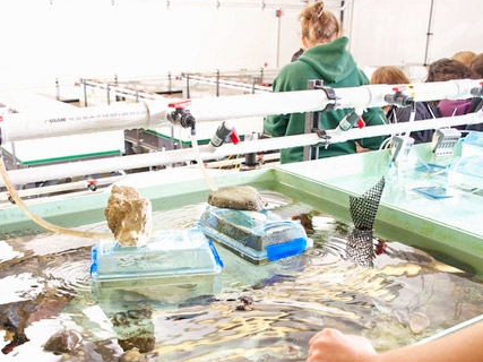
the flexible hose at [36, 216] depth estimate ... 1.48 m
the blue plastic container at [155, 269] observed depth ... 1.35 m
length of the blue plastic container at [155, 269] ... 0.29 m
